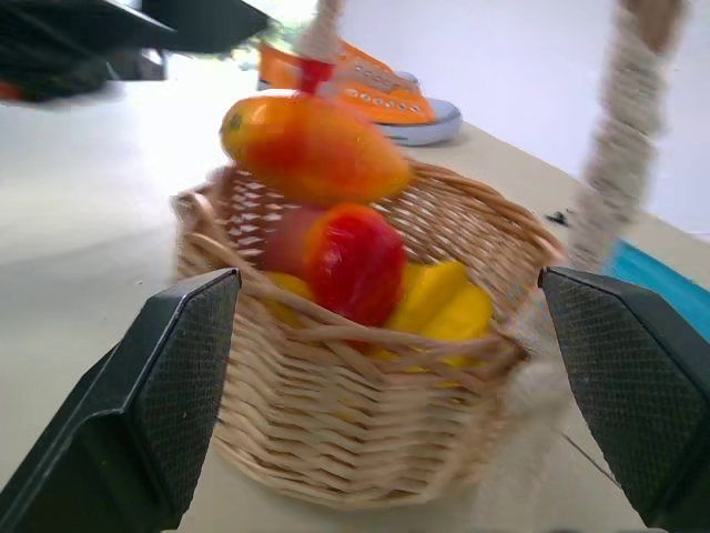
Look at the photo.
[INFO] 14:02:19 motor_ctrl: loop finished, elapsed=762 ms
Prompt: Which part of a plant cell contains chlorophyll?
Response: Chlorophyll is found in the chloroplasts.

Prompt: How far into the scene is the red apple-like fruit seen at x=355, y=261, counting from the camera? Use inches.
Response: 7.4 in

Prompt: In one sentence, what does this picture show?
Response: It shows a gripper's view of a wicker basket of colourful fruit, with an orange shoe in the background.

Prompt: If I drew a straight line from the red apple-like fruit seen at x=355, y=261 to the spot at pixel x=440, y=395, how long would it be? Use inches.
Response: 2.8 in

Prompt: The spot at pixel x=212, y=341 further away than the spot at pixel x=252, y=458? Write 1 for yes and 0 for no.
Response: 0

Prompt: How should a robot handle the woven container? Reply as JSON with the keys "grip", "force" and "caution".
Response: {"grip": "hold it by the handle", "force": "gentle but firm", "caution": "keep it level so the contents don't spill"}

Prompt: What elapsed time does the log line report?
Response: The log line reports an elapsed time of 762 ms.

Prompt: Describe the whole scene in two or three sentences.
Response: A woven wicker basket with a rope-wrapped handle holds red, orange and yellow fruit, seen between the dark jaws of a gripper. Behind it are an orange sneaker and a pale wall. A blue object is partly visible on the right.

